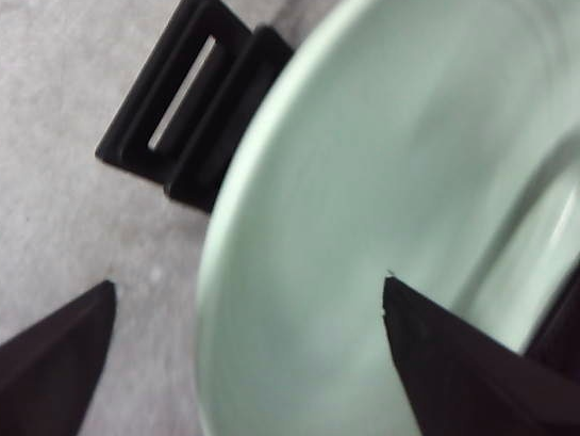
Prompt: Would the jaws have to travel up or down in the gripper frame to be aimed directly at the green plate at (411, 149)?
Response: Move the gripper up.

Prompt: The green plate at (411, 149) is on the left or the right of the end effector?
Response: Right, as far as I can tell.

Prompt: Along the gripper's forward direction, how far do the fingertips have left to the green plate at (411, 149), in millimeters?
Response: Looks like 42 millimeters.

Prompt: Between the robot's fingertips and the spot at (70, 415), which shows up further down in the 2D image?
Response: The spot at (70, 415) is further down in the 2D image.

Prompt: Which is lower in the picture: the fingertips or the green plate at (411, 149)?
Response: In the picture, the fingertips appear lower than the green plate at (411, 149).

